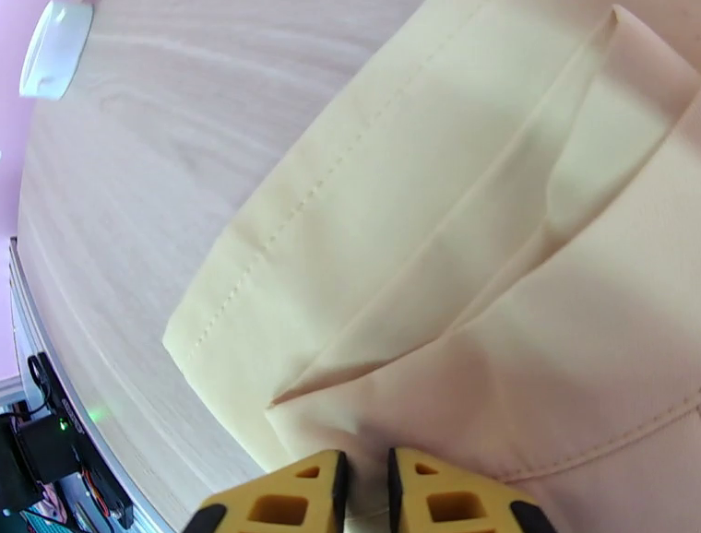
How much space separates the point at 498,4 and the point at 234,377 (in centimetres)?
14.2

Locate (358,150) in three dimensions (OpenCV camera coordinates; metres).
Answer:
(0.002, -0.030, 0.097)

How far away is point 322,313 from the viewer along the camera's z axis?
10.8cm

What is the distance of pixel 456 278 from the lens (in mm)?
89

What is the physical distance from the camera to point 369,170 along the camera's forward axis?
0.317 ft

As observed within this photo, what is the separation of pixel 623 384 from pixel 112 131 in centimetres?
23.2

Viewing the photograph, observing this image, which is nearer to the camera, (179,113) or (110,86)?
(179,113)

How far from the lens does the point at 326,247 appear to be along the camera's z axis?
4.14 inches

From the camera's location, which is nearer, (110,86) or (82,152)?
(110,86)

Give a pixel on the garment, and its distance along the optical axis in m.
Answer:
(442,258), 0.090 m

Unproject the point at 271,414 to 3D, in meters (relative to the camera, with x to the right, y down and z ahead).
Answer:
(-0.026, 0.048, 0.119)

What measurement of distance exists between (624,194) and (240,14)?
0.14 meters

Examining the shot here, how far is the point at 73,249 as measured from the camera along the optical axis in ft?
0.68

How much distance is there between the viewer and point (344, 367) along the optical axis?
106 mm

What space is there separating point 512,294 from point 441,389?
2.9cm

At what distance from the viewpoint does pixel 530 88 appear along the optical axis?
7.4 cm

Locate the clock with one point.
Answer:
(54, 37)

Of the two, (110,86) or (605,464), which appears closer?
(605,464)

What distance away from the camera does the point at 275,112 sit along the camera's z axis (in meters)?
0.11
